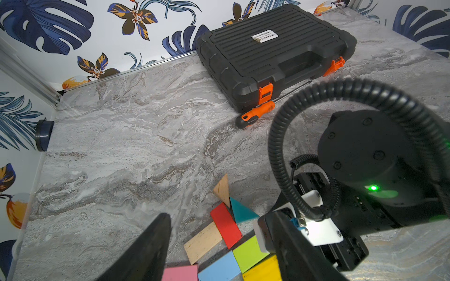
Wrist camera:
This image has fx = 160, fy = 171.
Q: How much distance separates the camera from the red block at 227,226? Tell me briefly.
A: Maybe 0.266 meters.
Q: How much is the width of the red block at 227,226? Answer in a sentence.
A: I'd estimate 0.029 meters.
